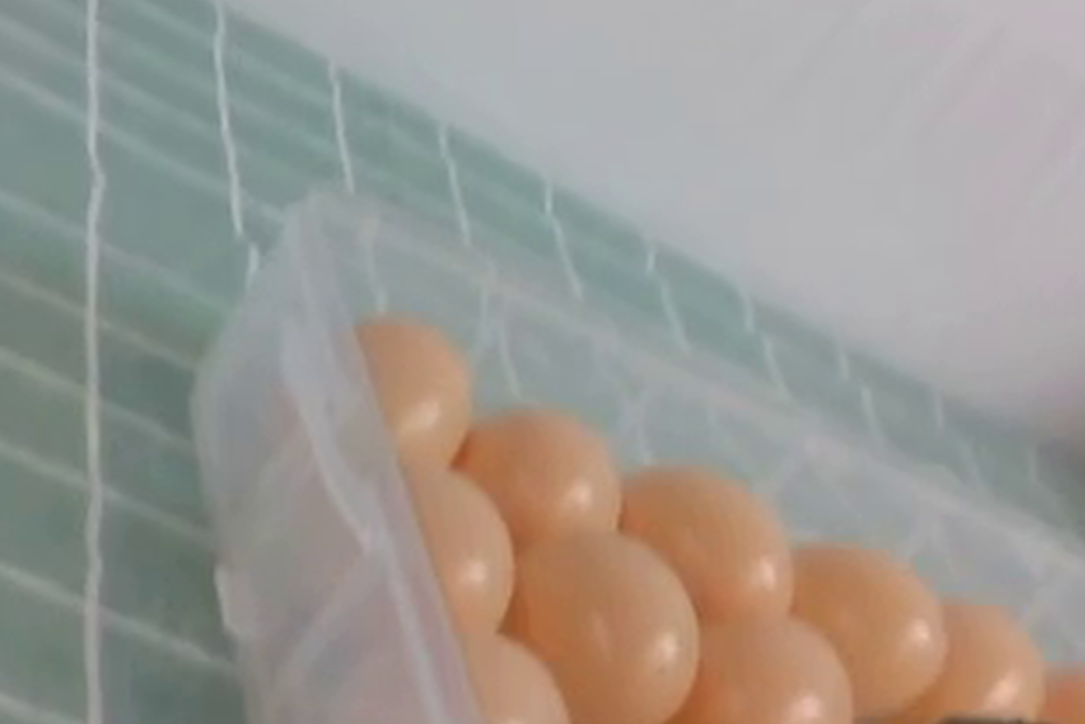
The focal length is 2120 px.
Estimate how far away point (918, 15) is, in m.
0.755
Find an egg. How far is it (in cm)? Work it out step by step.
Pixel: (600, 610)
Endpoints: (551, 539), (663, 721)
Size in the image = sqrt((663 - 551)^2 + (721 - 539)^2) = 214 px
Actual size ≈ 4.3 cm
Depth = focal length * actual size / size in the image = 2120 * 4.3 / 214 = 42.6 cm
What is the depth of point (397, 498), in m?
0.363
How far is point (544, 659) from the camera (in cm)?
43.2
